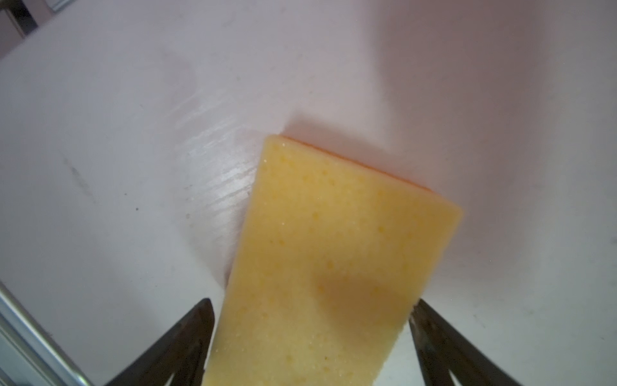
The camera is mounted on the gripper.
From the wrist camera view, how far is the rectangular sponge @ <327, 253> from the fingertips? 4 centimeters
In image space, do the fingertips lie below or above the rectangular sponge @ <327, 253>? below
